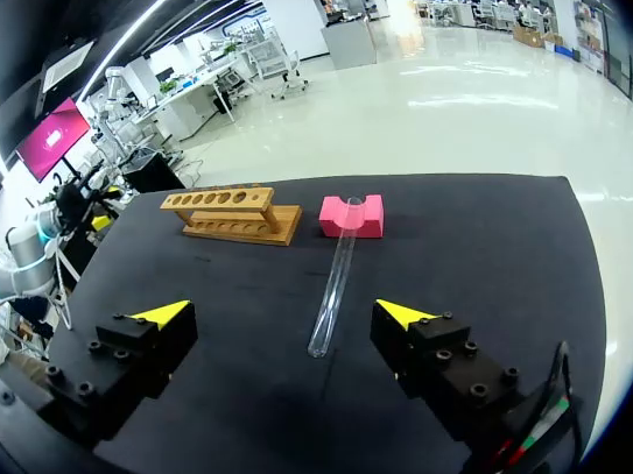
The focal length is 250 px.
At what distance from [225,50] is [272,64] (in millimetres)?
1918

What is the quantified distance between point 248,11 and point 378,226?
6654mm

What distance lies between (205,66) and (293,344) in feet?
17.41

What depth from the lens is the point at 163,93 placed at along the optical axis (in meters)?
3.09

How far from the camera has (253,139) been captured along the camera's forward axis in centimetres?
248.0

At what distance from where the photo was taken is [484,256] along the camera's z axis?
0.25m

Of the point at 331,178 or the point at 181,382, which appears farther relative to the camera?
the point at 331,178

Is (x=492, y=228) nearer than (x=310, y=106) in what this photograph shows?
Yes

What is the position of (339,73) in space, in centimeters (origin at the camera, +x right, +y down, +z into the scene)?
(41.1, -240.6, 307.6)

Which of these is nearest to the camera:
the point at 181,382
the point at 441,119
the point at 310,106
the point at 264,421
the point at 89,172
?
the point at 264,421

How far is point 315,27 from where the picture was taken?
3425mm

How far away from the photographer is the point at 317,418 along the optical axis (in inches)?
8.00

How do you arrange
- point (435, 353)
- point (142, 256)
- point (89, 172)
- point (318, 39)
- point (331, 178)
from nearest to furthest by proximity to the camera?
point (435, 353)
point (331, 178)
point (142, 256)
point (89, 172)
point (318, 39)

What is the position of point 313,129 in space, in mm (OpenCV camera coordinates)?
(-18, -1031, 2219)

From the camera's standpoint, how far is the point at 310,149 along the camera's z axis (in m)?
2.02

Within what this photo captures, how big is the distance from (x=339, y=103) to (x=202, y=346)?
107.21 inches

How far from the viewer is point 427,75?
2.35 m

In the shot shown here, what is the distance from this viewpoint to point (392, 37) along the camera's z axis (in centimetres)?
352.9

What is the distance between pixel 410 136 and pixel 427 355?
2007mm

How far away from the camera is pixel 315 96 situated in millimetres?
2735

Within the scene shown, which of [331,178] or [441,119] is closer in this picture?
[331,178]

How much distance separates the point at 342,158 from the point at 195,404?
71.37 inches

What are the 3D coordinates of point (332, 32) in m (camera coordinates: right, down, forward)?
(0.340, -2.974, 2.676)
